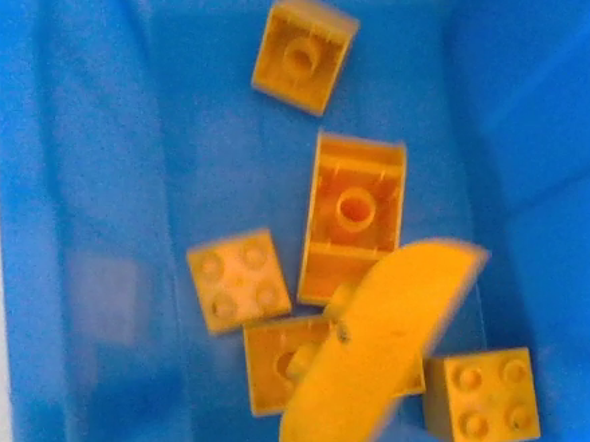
Question: Were the yellow brick @ [309, 35] swapped with the curved orange lego @ [401, 307], would the yellow brick @ [309, 35] move toward the right side of the frame?
Answer: yes

Question: A tight bounding box around the curved orange lego @ [401, 307] must grow to also include the yellow brick @ [309, 35]. Which side edge has to be pushed outward, the right or left one?
Answer: left

